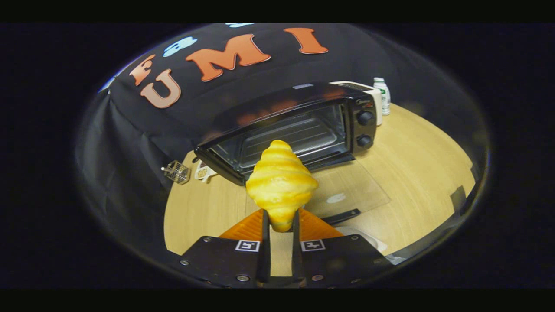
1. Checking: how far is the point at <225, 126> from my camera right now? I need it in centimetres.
29.3 centimetres
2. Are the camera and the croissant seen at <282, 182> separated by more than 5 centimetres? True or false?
True
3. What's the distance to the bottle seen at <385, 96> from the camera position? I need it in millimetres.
386 millimetres
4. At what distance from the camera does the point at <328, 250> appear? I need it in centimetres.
6.4 centimetres
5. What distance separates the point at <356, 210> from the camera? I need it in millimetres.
203 millimetres
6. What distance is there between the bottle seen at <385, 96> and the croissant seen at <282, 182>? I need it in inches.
22.8 inches
